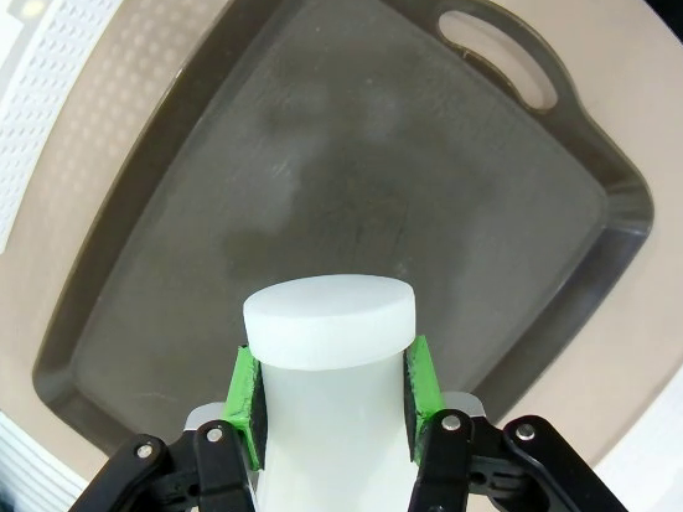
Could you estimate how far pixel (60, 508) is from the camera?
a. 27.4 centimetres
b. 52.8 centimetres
b

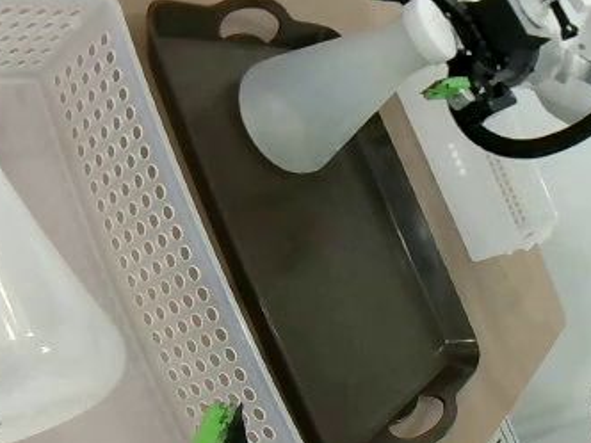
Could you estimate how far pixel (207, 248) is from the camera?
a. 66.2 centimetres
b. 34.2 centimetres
b

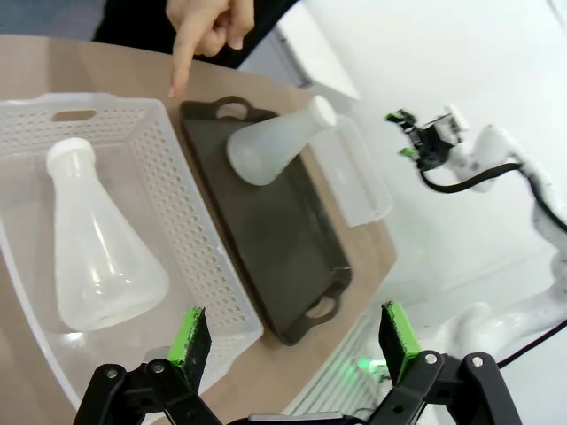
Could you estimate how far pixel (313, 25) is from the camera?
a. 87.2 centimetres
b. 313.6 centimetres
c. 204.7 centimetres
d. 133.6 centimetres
d

